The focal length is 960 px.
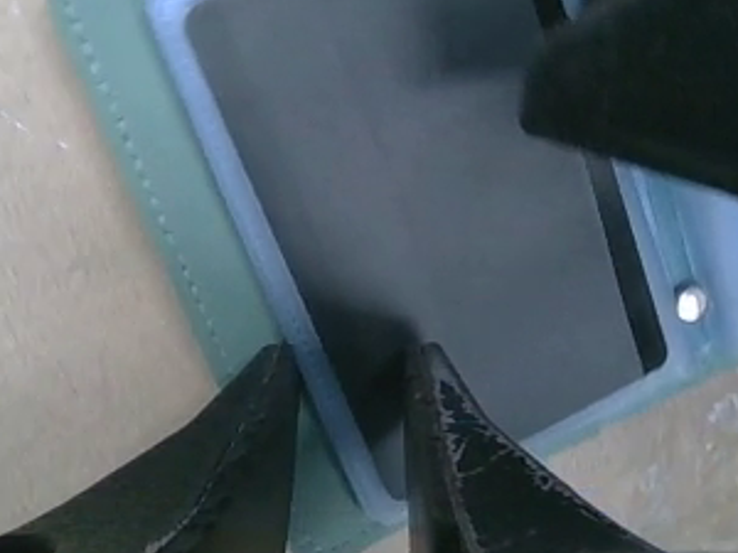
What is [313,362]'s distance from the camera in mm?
154

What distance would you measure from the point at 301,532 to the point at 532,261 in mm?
60

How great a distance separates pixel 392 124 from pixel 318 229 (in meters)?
0.020

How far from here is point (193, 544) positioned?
7.6 centimetres

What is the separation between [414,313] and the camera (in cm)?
15.5

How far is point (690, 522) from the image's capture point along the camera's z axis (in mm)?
185

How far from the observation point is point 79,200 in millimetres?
143

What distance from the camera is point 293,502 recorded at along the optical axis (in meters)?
0.162

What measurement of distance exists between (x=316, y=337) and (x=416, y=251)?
0.83 inches

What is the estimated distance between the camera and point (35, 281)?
14.5cm

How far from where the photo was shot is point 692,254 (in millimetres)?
166

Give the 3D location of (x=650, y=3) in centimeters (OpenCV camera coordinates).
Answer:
(3.2, -3.1, 10.6)

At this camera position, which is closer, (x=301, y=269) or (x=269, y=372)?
(x=269, y=372)

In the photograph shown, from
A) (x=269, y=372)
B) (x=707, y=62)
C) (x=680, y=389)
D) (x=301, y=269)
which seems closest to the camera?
(x=707, y=62)

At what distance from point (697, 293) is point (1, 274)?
0.115m

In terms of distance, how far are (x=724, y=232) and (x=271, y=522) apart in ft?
0.321

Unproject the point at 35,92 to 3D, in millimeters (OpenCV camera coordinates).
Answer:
(-48, -27, 138)

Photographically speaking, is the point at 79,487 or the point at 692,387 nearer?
the point at 79,487

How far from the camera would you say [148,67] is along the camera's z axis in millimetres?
140

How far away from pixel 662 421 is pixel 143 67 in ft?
0.366

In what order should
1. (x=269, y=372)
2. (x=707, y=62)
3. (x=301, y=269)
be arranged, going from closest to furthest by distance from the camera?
(x=707, y=62) → (x=269, y=372) → (x=301, y=269)

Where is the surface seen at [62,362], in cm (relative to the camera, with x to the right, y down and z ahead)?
(-4.7, 1.3, 14.9)

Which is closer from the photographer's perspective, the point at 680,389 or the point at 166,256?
the point at 166,256
